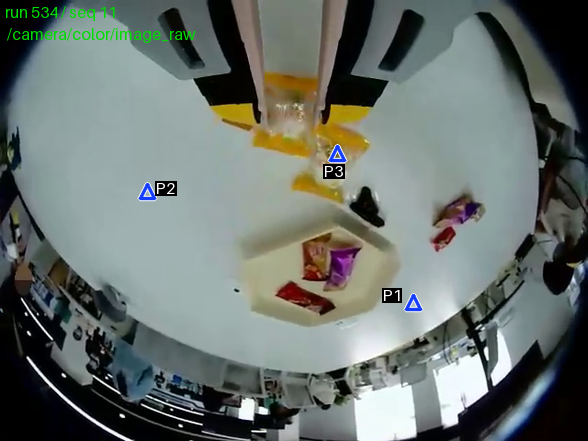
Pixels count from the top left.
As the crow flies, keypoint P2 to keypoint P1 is 515 mm.
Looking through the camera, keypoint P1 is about 330 mm away.
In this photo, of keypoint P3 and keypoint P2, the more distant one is keypoint P2.
